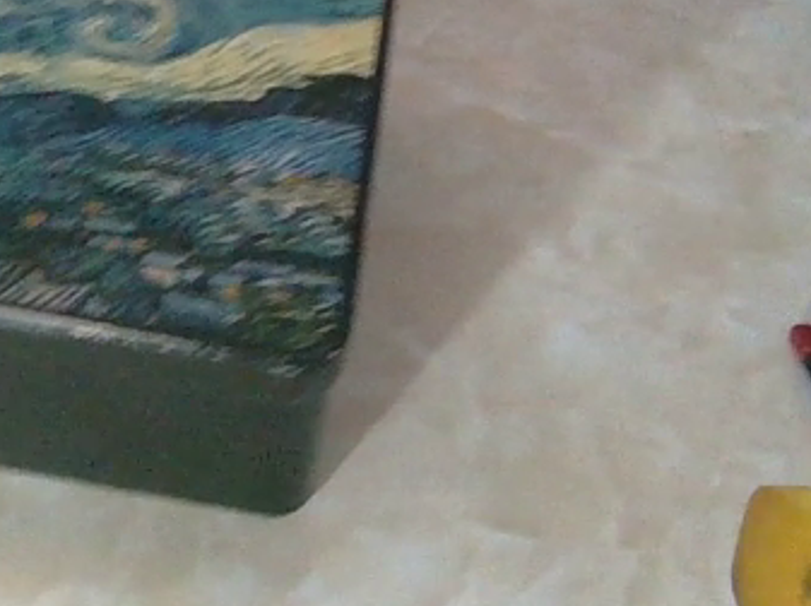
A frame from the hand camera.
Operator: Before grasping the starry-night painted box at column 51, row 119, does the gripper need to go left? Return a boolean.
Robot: true
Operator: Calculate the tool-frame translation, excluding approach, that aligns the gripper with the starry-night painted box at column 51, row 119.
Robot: left 5.6 centimeters, down 2.1 centimeters
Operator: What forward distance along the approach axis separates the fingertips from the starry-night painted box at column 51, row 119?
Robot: 16.0 centimeters
